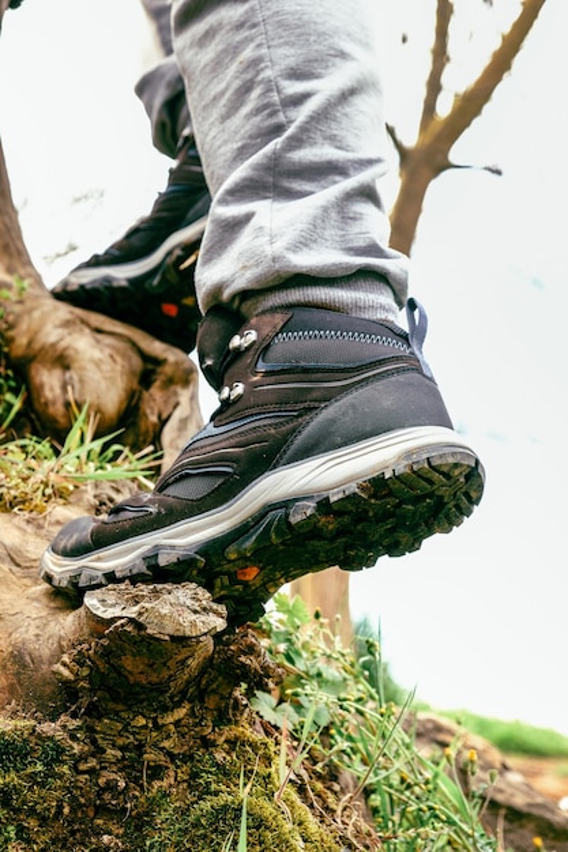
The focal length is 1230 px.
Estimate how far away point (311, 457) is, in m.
0.79
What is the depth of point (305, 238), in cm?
80.2
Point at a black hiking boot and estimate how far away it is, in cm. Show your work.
Position in the image: (290, 466)
Endpoints: (53, 584), (433, 388)
Apparent size = sqrt((433 - 53)^2 + (584 - 388)^2) = 428 px
Physical size ≈ 27.9 cm
Depth = focal length * physical size / apparent size = 1230 * 27.9 / 428 = 80.2 cm
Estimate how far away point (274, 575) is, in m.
0.80
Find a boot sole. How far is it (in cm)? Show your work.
Position in the image: (298, 521)
Endpoints: (57, 587), (482, 468)
Apparent size = sqrt((482 - 57)^2 + (587 - 468)^2) = 441 px
Physical size ≈ 28.1 cm
Depth = focal length * physical size / apparent size = 1230 * 28.1 / 441 = 78.4 cm
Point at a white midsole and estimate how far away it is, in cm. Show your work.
Position in the image: (267, 496)
Endpoints: (51, 573), (451, 430)
Apparent size = sqrt((451 - 51)^2 + (573 - 430)^2) = 425 px
Physical size ≈ 27.0 cm
Depth = focal length * physical size / apparent size = 1230 * 27.0 / 425 = 78.1 cm
